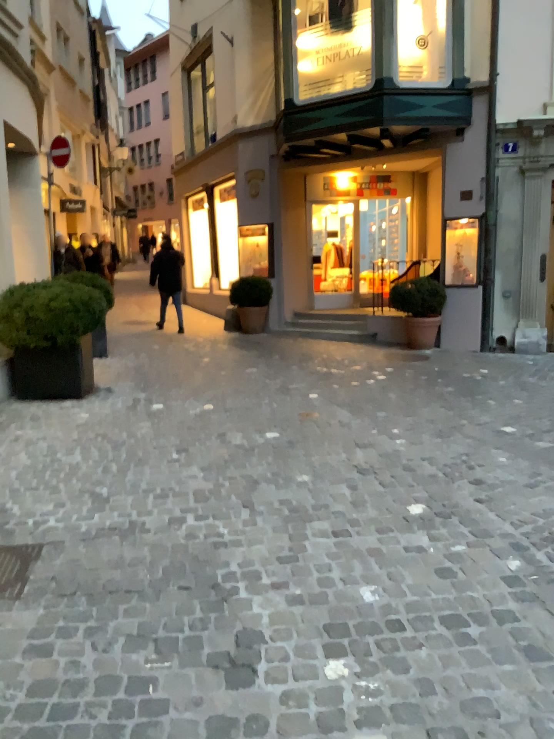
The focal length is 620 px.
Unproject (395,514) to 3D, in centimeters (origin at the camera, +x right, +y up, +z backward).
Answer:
(62, -79, -320)

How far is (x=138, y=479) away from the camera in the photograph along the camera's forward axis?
3.69m

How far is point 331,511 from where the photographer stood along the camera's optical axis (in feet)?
10.7

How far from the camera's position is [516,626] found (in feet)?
7.23

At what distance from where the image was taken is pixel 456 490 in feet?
11.5

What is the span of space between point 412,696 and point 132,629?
988 mm

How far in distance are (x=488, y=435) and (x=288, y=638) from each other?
9.41ft

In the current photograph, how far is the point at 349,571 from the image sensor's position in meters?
2.61

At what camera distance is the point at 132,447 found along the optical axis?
428 centimetres

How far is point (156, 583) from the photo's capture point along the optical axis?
252 cm

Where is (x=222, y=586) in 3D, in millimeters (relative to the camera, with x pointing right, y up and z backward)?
(-218, -911, -2498)

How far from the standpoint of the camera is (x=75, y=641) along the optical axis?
2.14 metres

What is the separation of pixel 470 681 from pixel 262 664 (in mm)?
659

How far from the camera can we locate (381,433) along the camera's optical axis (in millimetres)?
4660

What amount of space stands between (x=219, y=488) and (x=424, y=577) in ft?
4.62

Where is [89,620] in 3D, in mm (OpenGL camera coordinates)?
(-683, -950, -2256)
